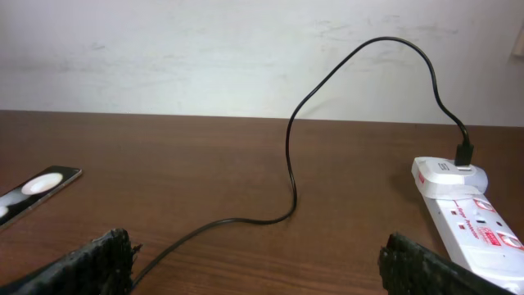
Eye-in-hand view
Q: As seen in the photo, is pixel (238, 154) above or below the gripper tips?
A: above
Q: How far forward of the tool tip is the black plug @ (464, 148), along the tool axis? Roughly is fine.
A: about 211 mm
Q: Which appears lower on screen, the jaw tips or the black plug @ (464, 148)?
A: the jaw tips
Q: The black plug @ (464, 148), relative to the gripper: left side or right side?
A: right
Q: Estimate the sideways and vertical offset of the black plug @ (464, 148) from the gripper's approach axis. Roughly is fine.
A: 239 mm right, then 60 mm down
